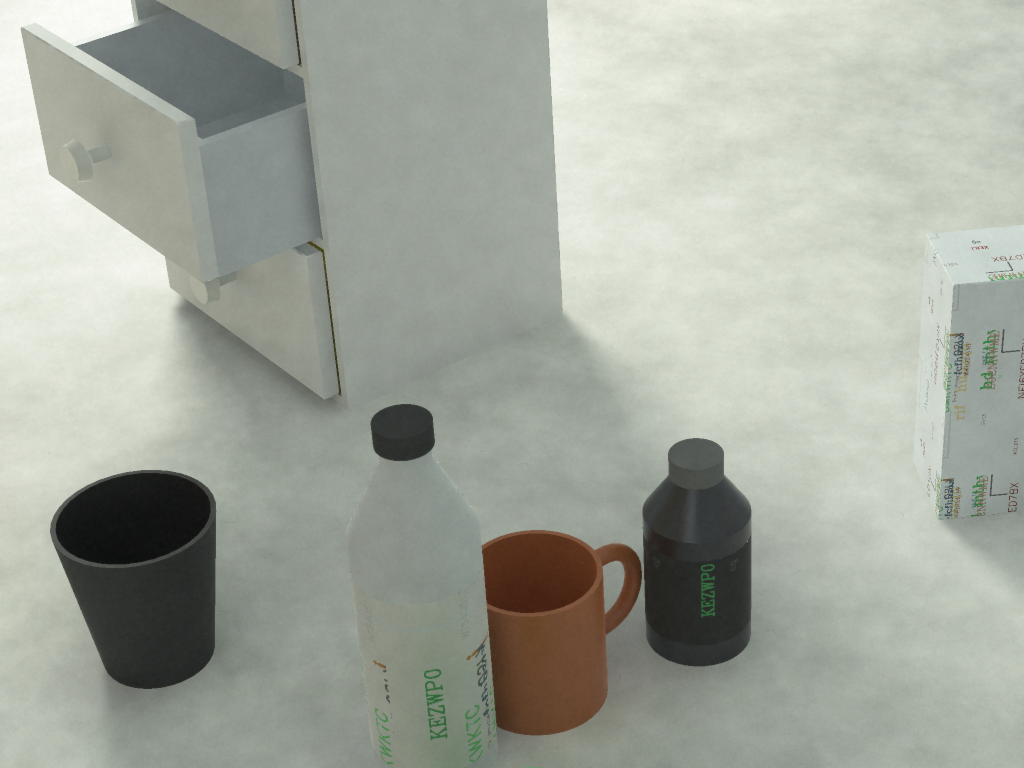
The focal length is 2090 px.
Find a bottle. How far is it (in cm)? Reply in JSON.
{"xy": [697, 559], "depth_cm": 112.4}
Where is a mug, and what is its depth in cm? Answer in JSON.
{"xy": [557, 644], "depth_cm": 109.2}
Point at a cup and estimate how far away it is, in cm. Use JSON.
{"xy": [149, 599], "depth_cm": 113.0}
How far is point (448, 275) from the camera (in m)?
1.412
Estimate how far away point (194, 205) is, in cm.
127.2
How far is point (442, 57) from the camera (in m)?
1.333
